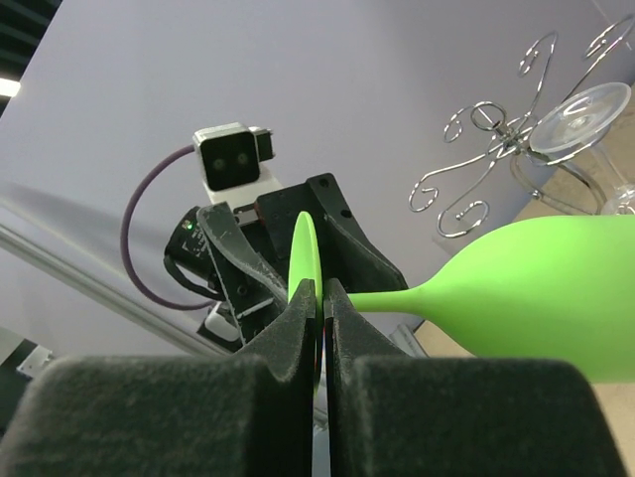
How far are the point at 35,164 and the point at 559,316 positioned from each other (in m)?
0.908

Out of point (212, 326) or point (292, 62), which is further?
point (292, 62)

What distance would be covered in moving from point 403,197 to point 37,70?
725mm

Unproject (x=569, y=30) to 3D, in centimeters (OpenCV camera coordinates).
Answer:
(47.8, -41.6, 75.0)

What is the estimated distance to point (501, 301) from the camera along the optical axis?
15.6 centimetres

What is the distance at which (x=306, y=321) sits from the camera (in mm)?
99

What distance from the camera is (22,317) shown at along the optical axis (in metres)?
0.954

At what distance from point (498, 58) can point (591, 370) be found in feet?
2.516

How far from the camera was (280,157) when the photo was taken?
770 millimetres

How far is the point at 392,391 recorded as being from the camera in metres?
0.033

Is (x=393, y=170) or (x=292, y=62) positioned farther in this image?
(x=393, y=170)

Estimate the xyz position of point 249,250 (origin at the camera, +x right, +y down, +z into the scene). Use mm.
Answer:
(-45, 4, 238)

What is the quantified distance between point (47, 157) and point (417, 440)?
919mm

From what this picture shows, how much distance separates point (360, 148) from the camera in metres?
0.775

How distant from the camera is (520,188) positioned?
0.825m

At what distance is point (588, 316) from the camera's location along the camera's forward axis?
0.145 m

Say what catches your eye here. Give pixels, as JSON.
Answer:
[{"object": "wine glass rack", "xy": [506, 129]}]

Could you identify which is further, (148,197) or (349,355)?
(148,197)
